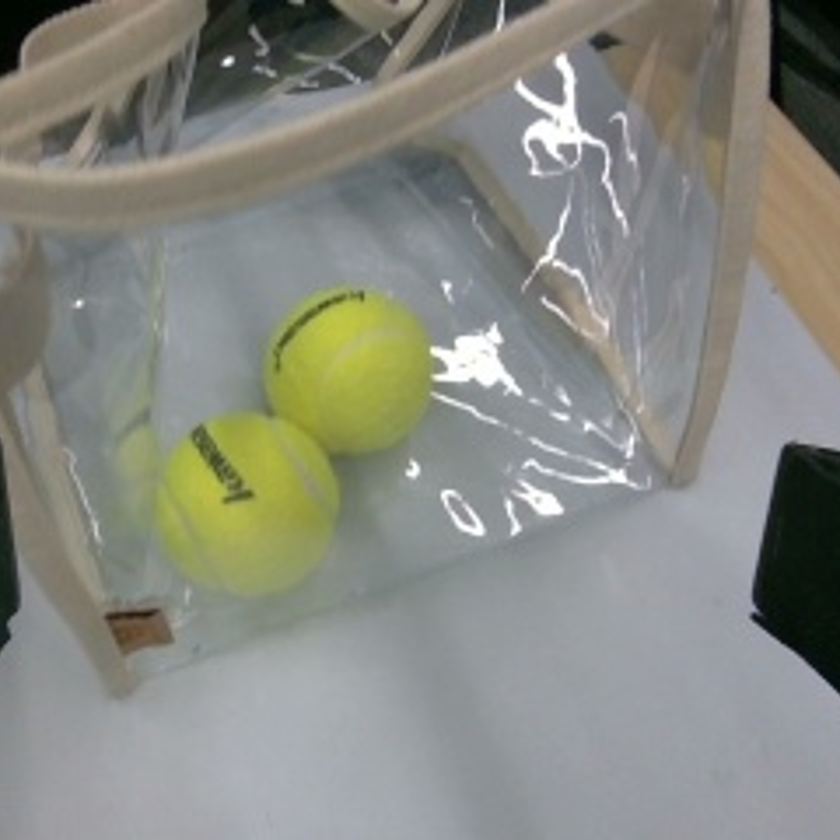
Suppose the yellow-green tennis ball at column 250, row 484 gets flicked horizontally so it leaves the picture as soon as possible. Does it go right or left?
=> left
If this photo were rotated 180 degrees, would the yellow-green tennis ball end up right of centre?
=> yes
